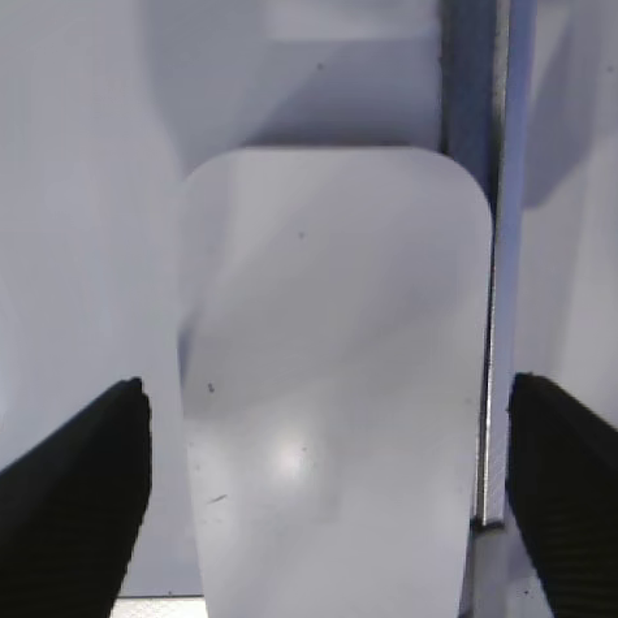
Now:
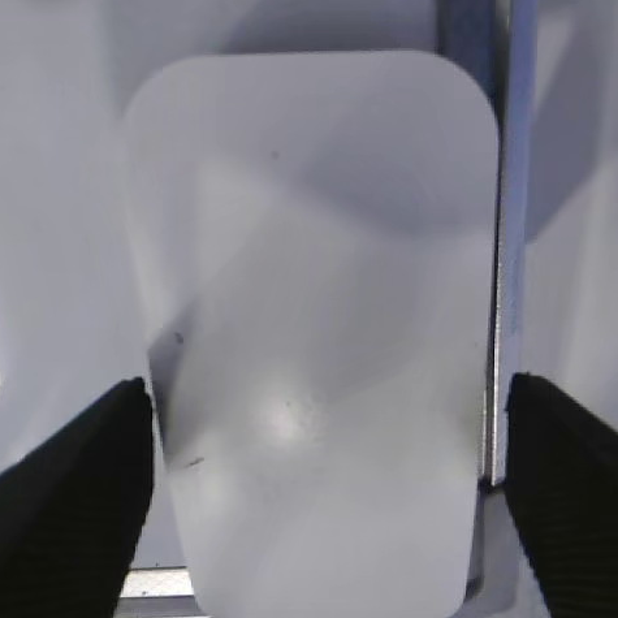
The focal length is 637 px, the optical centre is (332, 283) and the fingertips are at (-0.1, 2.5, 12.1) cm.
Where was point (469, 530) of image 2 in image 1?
[460, 564]
